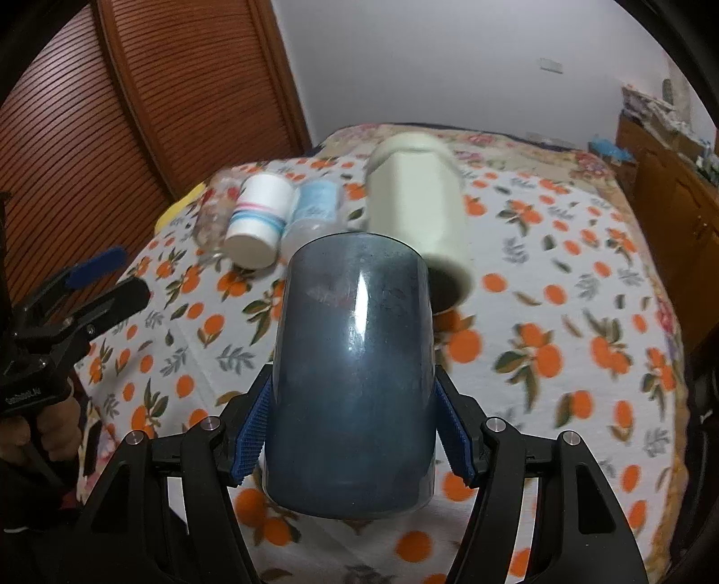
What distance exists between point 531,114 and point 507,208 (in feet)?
6.478

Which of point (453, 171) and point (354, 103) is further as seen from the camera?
point (354, 103)

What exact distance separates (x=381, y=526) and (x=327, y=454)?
96mm

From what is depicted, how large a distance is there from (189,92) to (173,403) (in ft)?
3.283

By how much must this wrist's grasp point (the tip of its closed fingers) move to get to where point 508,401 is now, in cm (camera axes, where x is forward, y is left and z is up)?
(1.8, -9.8, -2.9)

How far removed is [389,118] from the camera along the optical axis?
6.111 feet

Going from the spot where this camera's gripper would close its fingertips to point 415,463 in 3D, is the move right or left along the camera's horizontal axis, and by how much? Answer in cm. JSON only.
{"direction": "right", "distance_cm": 1.9}

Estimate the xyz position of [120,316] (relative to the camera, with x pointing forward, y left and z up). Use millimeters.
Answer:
(104, 118, -9)

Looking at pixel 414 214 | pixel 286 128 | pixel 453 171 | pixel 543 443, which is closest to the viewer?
pixel 543 443

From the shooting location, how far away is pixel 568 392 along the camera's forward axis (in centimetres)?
13.8

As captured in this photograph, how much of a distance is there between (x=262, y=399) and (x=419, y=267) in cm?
8.0

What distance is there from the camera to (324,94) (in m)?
1.844

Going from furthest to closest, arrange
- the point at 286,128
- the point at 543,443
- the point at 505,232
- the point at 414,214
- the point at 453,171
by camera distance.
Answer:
1. the point at 286,128
2. the point at 505,232
3. the point at 453,171
4. the point at 414,214
5. the point at 543,443

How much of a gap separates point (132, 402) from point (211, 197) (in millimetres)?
238

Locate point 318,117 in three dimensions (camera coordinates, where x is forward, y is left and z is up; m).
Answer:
(2.056, 0.298, 1.592)

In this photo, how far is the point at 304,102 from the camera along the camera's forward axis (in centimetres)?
195.6

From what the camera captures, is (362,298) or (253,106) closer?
(362,298)

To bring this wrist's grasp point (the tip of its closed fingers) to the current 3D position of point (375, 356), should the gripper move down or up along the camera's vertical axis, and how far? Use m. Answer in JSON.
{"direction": "up", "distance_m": 0.019}

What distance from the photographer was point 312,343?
0.295 ft

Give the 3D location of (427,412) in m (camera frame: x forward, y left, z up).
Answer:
(0.087, -0.026, -0.039)

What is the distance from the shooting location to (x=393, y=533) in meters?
0.112

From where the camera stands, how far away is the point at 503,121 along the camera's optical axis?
4.909 feet

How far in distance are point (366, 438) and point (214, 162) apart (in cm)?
107.4

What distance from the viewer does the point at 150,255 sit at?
34.4cm

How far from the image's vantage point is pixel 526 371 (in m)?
0.155

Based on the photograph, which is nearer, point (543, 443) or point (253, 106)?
point (543, 443)

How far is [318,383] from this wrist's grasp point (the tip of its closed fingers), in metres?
0.048
